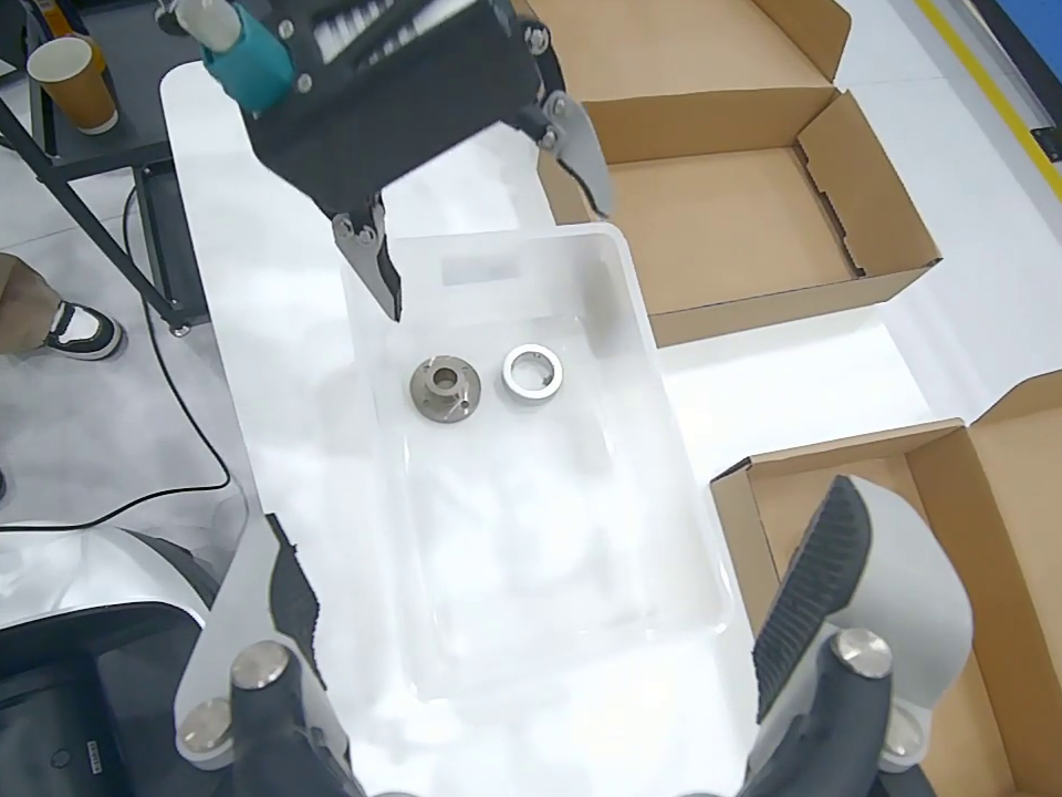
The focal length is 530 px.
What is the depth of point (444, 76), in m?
0.111
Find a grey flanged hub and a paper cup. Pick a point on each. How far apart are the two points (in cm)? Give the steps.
Grey flanged hub: at (441, 391), depth ≈ 41.3 cm
Paper cup: at (72, 83), depth ≈ 58.8 cm
Offset across the image ≈ 64.9 cm
Depth offset = 58.8 - 41.3 = 17.5 cm
Total distance = √(offset across the image² + depth offset²) = √(64.9² + 17.5²) = 67.2 cm
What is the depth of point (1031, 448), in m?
0.410
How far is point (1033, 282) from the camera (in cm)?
134.8
